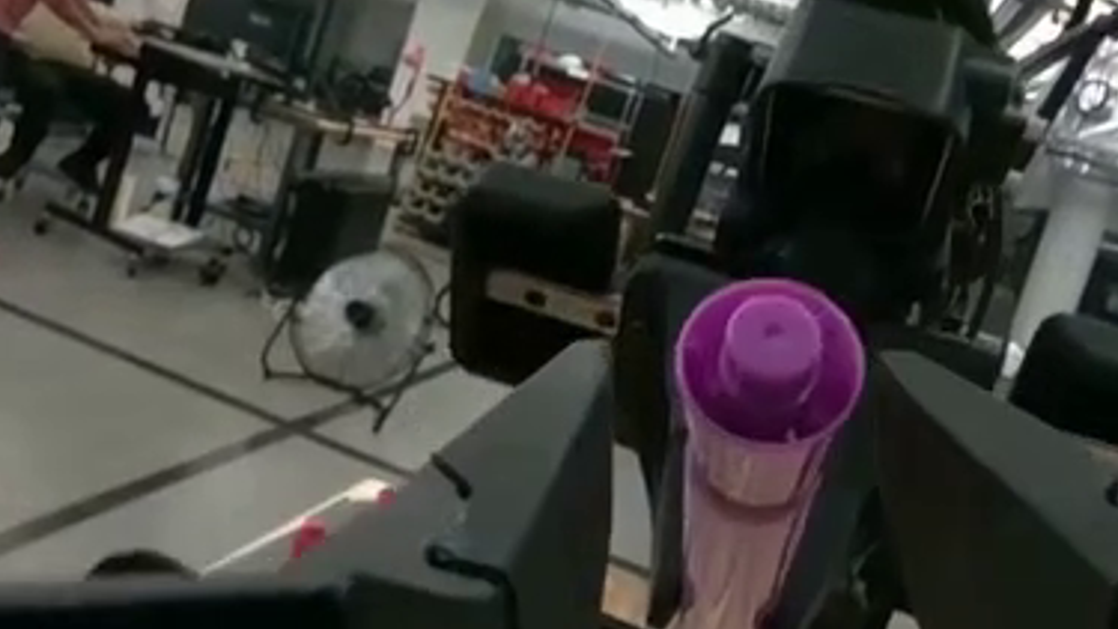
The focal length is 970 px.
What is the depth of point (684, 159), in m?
1.12
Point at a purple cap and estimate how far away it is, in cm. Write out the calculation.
Location: (767, 362)
Opposite edges: (769, 281), (769, 439)
Span in pixels = 439 - 281 = 158 px
True span ≈ 2.0 cm
Distance = focal length · true span / span in pixels = 970 · 2.0 / 158 = 12.3 cm
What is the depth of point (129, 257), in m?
4.26
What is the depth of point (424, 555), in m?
0.06
